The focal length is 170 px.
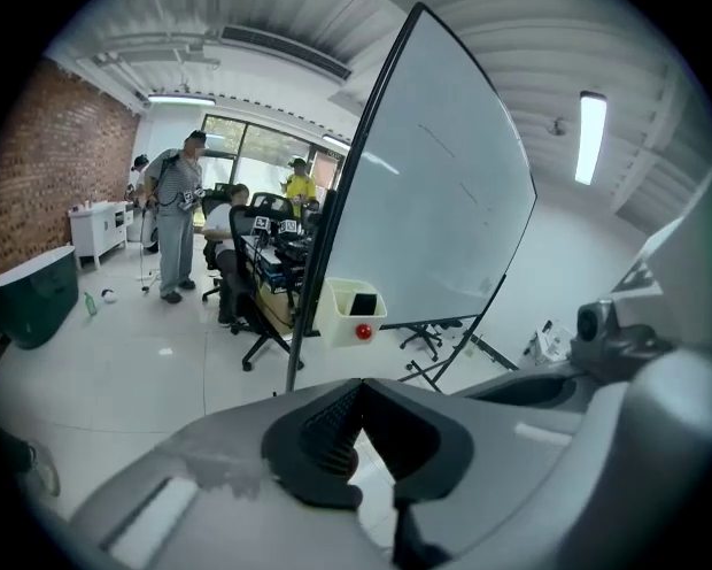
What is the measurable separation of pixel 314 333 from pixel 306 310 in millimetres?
68

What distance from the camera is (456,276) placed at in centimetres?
67.0

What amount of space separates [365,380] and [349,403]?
0.055ft

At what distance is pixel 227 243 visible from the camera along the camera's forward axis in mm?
1238

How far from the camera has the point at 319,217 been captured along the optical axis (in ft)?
1.04

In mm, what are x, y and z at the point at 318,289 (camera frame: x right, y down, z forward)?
(-83, 9, 378)

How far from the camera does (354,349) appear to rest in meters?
1.71

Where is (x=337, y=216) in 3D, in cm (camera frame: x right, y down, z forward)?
(-3.8, -13.7, 33.3)

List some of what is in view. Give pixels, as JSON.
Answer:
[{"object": "box", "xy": [354, 314]}]

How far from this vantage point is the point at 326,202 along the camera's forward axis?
306 millimetres

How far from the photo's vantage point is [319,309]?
15.17 inches

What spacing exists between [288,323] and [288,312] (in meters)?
0.07

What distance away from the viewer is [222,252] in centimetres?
117.0

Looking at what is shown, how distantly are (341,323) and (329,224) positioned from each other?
0.20 m

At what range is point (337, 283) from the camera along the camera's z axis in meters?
0.40
